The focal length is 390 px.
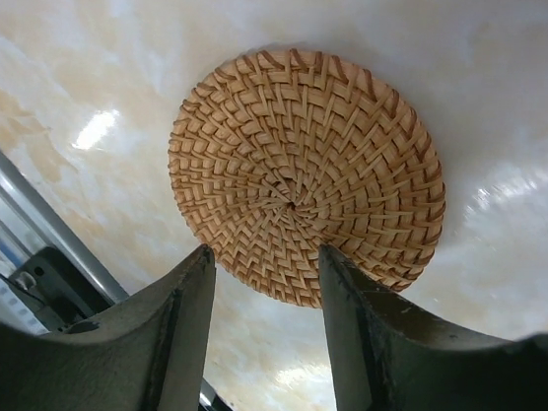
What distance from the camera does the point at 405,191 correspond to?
5.01 inches

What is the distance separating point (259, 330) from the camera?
20.0 centimetres

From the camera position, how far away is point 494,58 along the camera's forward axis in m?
0.103

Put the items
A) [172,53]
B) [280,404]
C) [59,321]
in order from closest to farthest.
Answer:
[172,53]
[280,404]
[59,321]

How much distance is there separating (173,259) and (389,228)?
0.369ft

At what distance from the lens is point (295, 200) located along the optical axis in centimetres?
14.4

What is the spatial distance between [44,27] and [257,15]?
0.096m

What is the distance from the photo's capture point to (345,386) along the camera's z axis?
10.5 cm

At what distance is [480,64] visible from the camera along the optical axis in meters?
0.105

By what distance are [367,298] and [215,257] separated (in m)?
0.087

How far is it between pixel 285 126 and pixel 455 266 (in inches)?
3.09

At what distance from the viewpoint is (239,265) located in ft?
0.548

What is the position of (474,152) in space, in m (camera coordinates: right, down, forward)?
(0.060, -0.016, 0.116)

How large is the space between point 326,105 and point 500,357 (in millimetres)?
95

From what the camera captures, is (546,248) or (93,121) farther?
(93,121)

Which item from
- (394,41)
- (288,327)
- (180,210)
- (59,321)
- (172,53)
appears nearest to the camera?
(394,41)

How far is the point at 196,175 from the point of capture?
6.07 inches

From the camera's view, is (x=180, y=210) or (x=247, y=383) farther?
(x=247, y=383)

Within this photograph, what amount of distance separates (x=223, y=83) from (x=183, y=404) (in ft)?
0.327

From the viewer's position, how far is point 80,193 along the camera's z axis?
0.200 meters

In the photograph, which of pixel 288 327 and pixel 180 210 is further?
pixel 288 327

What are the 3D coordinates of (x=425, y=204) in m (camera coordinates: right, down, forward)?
(0.049, 0.000, 0.126)

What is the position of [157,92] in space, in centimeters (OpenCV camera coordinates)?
(-4.6, -4.4, 14.9)
